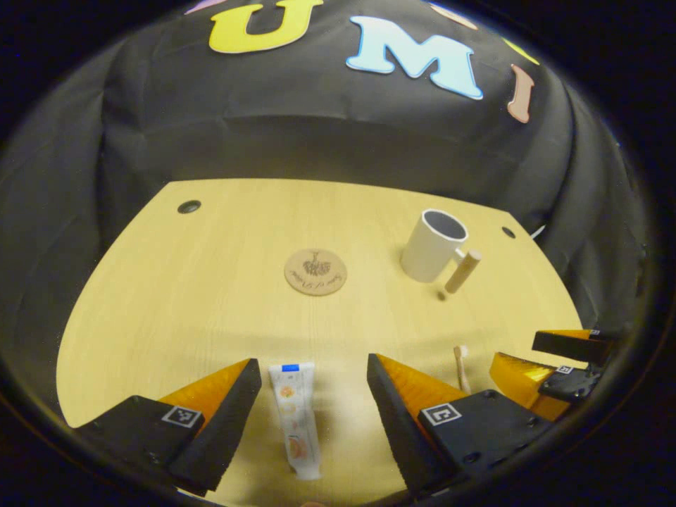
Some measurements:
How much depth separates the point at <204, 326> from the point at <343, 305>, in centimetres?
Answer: roughly 6.8cm
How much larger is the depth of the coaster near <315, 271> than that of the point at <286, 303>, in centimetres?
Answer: roughly 5.4cm
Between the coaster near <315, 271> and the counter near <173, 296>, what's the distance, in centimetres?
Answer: roughly 22.7cm
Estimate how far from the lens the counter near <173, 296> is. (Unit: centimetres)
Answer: roughly 26.3cm
